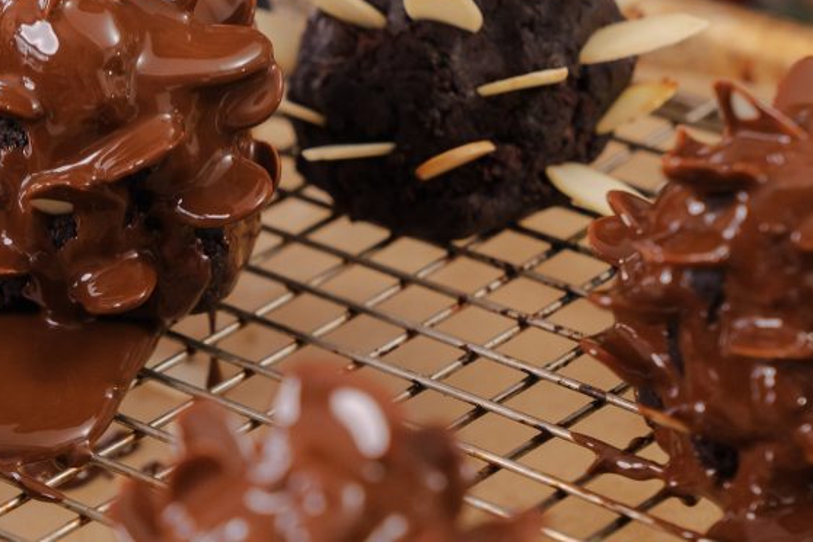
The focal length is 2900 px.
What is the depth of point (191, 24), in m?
0.31
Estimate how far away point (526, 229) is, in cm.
34.3
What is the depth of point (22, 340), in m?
0.31
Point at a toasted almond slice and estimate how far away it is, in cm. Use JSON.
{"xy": [638, 38], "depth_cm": 32.9}
